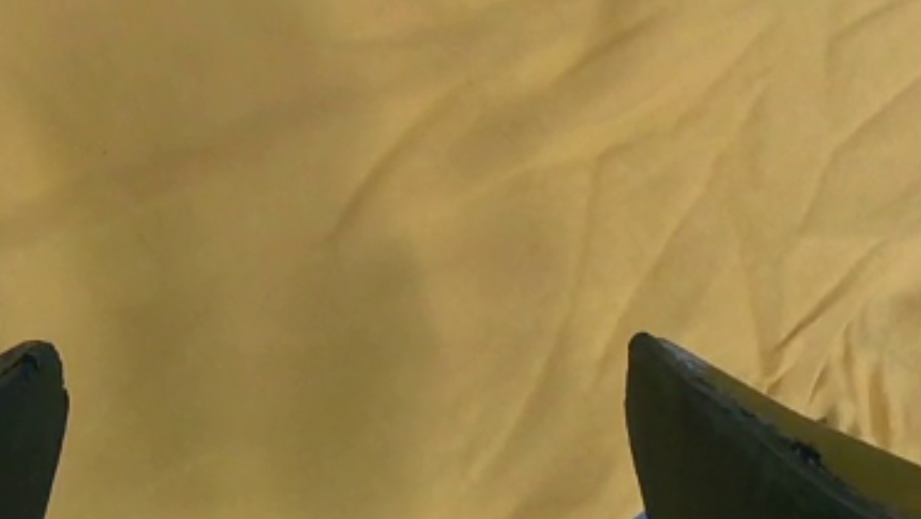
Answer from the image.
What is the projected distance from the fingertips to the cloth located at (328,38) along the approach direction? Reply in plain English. Moving straight along its axis, the tool tip reaches the level of the cloth located at (328,38) after 0.070 m.
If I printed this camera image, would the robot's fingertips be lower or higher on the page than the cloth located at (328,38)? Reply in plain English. In the camera image, the robot's fingertips appear lower than the cloth located at (328,38).
